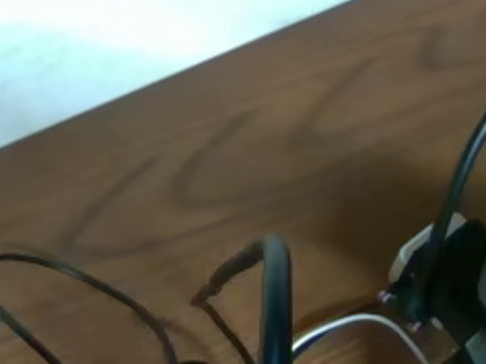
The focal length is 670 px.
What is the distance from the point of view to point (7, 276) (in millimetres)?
472

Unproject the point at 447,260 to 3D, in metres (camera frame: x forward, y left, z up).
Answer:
(0.293, -0.091, -0.035)

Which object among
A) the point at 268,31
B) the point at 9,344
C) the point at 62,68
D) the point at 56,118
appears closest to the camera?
the point at 9,344

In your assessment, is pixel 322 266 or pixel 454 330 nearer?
pixel 454 330

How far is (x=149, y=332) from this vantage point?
1.478 feet

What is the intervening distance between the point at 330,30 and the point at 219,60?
0.103 meters

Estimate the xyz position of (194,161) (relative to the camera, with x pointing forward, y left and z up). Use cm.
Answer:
(51.8, 3.7, 1.6)

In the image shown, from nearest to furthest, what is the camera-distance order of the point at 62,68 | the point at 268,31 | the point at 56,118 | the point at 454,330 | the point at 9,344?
the point at 454,330, the point at 9,344, the point at 62,68, the point at 56,118, the point at 268,31

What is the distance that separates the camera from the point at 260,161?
0.517m

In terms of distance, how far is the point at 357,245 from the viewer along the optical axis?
0.480 metres

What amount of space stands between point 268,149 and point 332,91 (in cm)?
7.8

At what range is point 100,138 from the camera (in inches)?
20.84

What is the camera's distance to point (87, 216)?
1.623ft

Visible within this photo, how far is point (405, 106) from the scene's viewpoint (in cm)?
54.3

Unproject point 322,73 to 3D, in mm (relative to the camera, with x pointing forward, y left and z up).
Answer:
(560, -67, 91)

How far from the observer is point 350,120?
0.537m

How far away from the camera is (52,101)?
51.6 centimetres

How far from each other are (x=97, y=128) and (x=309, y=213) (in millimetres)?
180

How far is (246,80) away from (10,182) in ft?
0.659

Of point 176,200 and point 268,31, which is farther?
point 268,31

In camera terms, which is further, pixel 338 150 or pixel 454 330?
pixel 338 150

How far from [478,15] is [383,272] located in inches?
10.67

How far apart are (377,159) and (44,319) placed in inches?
10.63
